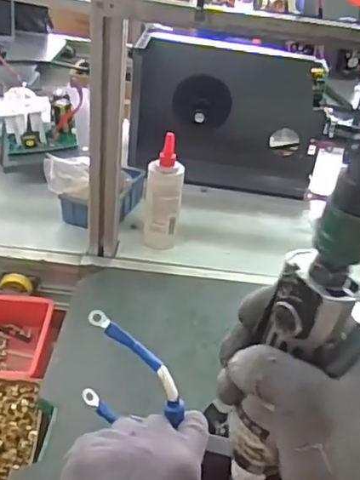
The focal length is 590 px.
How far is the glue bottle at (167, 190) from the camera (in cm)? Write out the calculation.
Edges: (170, 132), (157, 249)
True size ≈ 17.6 cm
Size in pixels = √((170 - 157)² + (249 - 132)²) = 118 px
Distance = focal length · true size / size in pixels = 590 · 17.6 / 118 = 88.0 cm
